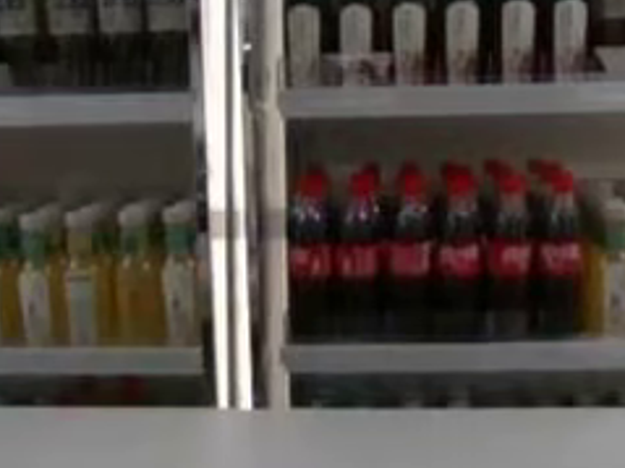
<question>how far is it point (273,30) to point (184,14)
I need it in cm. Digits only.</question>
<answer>14.6</answer>
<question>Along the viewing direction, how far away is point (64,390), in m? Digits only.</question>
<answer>1.465</answer>
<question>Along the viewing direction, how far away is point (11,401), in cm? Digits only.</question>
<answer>151.2</answer>
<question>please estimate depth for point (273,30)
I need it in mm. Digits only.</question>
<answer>1230</answer>
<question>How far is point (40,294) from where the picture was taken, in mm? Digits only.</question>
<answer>1287</answer>
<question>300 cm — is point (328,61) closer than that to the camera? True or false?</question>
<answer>True.</answer>
